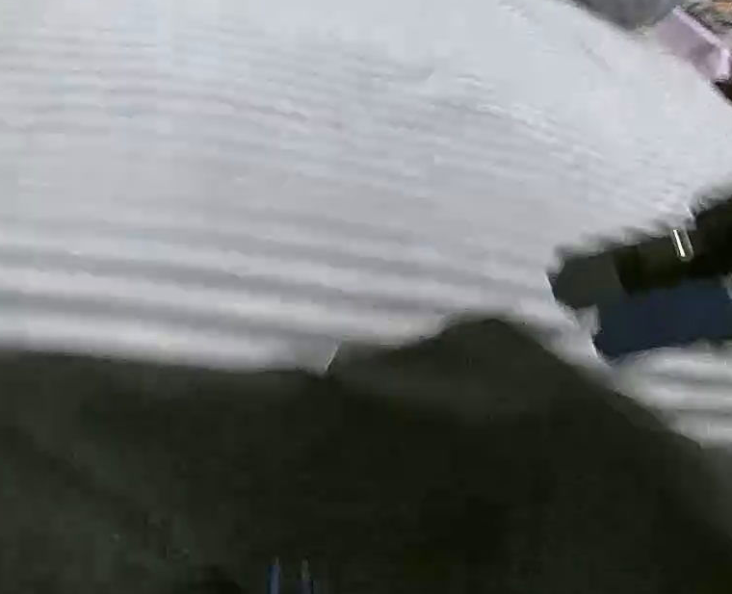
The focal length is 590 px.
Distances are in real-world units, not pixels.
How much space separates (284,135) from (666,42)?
2.337 m

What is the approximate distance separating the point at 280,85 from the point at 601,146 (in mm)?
239

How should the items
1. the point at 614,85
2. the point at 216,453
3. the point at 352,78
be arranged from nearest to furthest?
the point at 216,453 < the point at 352,78 < the point at 614,85

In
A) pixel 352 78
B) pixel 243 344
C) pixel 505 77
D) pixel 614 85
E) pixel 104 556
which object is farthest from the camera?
pixel 614 85

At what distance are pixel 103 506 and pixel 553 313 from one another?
187mm

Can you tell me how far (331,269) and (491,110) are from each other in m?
0.213

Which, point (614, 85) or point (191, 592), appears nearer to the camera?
point (191, 592)

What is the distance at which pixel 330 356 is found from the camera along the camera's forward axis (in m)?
0.177

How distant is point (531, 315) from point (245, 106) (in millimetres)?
157

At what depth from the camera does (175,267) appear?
0.597 ft

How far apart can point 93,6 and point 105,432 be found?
0.973 ft

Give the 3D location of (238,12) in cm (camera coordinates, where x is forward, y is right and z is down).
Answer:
(34.9, -7.5, -18.8)

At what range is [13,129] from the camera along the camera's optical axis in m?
0.205

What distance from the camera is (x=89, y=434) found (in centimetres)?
12.8

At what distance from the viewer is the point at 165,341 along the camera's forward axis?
16.1 centimetres

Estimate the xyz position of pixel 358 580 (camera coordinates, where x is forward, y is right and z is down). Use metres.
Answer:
(0.123, 0.000, 0.063)

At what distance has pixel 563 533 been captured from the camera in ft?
0.500

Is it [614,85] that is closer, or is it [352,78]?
[352,78]

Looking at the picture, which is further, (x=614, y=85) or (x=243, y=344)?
(x=614, y=85)

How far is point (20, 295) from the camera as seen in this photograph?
0.507ft

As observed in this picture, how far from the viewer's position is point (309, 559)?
0.123m

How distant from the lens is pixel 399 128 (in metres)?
0.298

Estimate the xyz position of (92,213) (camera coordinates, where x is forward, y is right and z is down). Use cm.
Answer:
(18.7, -9.2, -3.2)
